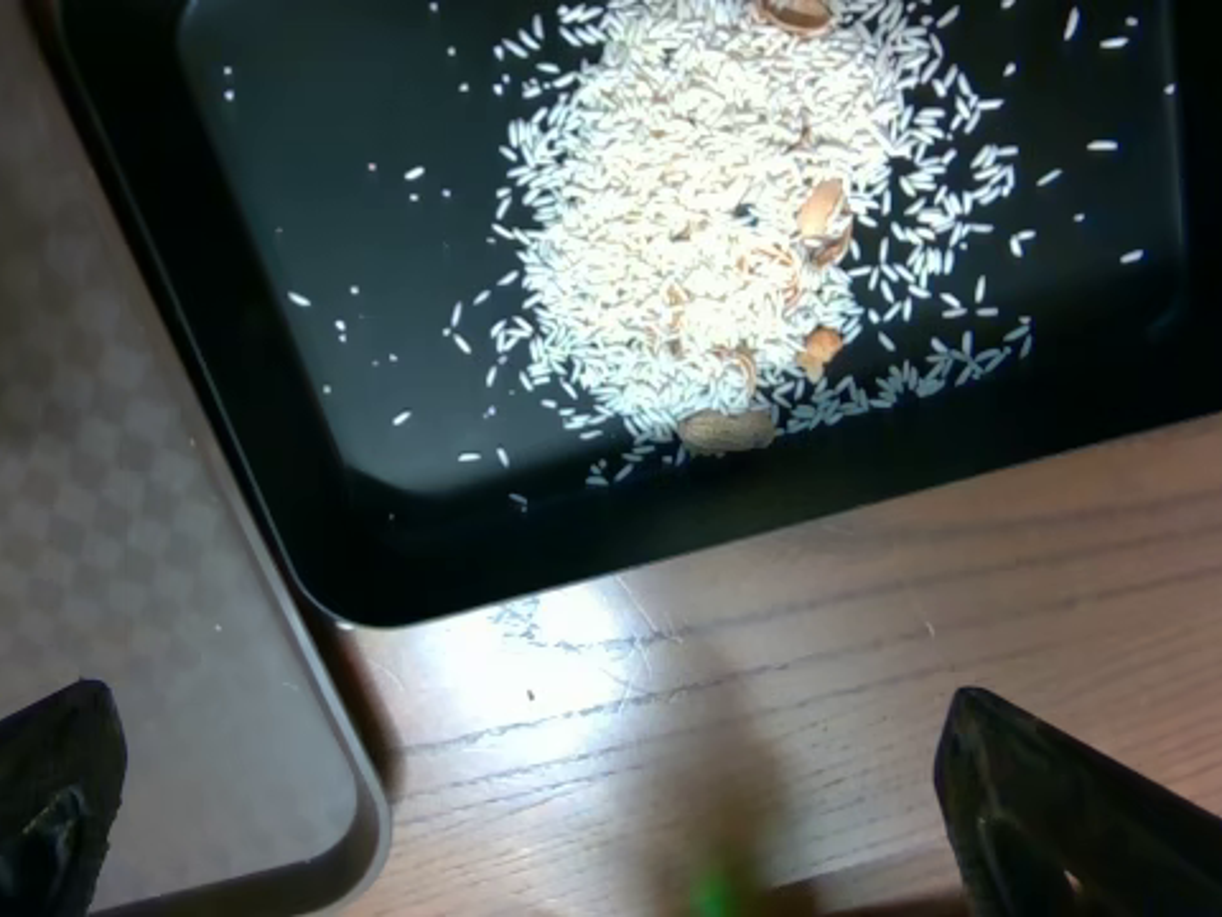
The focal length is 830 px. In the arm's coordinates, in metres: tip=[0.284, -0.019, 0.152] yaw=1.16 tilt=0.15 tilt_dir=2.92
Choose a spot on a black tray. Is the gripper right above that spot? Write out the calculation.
Black tray: at (1179, 334)
Where the gripper would land: (536, 419)
Offset right in the image: about 0.184 m
Offset up in the image: about 0.029 m
Image right, in the arm's axes = (cos(yaw), sin(yaw)) = (cos(1.16), sin(1.16)) = (0.399, 0.917)
Image up, in the arm's axes = (-sin(yaw), cos(yaw)) = (-0.917, 0.399)
Move = offset right * image right + offset up * image up = 0.184 * (0.399, 0.917) + 0.029 * (-0.917, 0.399) = (0.047, 0.180) m
Target = tip + move = (0.284, -0.019) + (0.047, 0.180) = (0.331, 0.161) m
Distance to move = sqrt(0.047^2 + 0.180^2) = 0.186 m
Lined up (within 0.02 m)? 0.186 >= 0.02, so no
